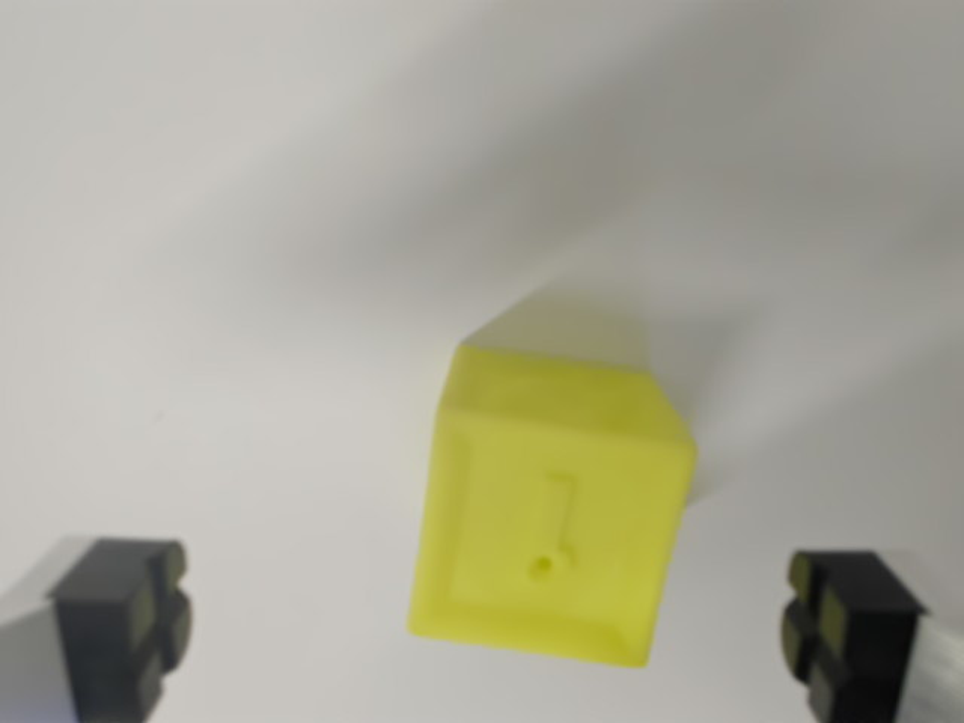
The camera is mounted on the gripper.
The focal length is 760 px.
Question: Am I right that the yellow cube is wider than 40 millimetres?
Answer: Yep

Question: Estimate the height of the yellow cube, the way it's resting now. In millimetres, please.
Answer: 57

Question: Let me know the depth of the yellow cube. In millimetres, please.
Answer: 161

